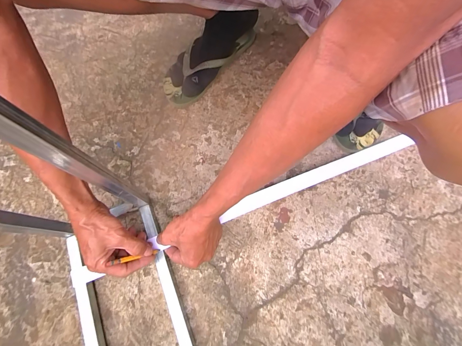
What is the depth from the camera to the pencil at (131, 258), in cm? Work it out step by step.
Opposite edges: (110, 263), (158, 252)
True size across the line of sight: about 7.8 cm
Size in the image = sqrt((158 - 110)^2 + (263 - 252)^2) = 49 px
Focal length: about 230 px
Depth = focal length * true size / size in the image = 230 * 7.8 / 49 = 36.6 cm
